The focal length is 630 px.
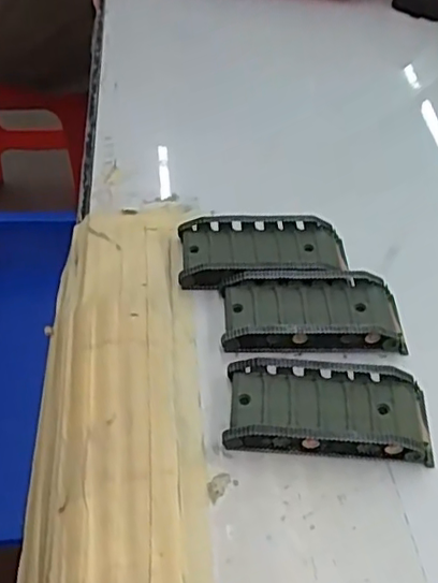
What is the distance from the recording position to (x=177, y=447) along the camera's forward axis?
289 mm

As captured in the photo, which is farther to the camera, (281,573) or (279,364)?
(279,364)

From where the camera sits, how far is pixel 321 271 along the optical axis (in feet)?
1.136

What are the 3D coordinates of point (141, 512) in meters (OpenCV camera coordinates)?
(-0.033, 0.093, 0.262)

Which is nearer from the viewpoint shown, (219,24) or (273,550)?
(273,550)

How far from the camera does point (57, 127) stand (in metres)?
1.449

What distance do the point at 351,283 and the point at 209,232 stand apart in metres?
0.088

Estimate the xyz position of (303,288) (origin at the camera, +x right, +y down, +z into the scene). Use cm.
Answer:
(4.6, -0.2, 34.6)

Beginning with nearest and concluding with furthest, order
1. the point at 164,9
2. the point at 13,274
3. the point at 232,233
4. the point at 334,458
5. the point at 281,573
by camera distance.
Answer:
the point at 281,573 → the point at 334,458 → the point at 232,233 → the point at 164,9 → the point at 13,274

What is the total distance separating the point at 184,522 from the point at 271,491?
0.136ft

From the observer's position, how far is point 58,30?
2.928ft

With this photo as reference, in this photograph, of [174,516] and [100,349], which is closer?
[174,516]

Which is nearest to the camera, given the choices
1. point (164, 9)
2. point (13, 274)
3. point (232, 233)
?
point (232, 233)

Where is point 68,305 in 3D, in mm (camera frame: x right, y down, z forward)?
(-82, 8, 347)

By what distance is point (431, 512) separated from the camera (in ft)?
0.905

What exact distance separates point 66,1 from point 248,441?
76.3 cm

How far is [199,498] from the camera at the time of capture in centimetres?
27.5

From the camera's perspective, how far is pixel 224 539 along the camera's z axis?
0.264 m

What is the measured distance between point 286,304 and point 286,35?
0.406m

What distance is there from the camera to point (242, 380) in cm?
30.6

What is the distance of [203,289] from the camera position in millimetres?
356

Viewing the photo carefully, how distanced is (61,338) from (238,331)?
0.303ft

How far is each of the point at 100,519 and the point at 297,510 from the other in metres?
0.085
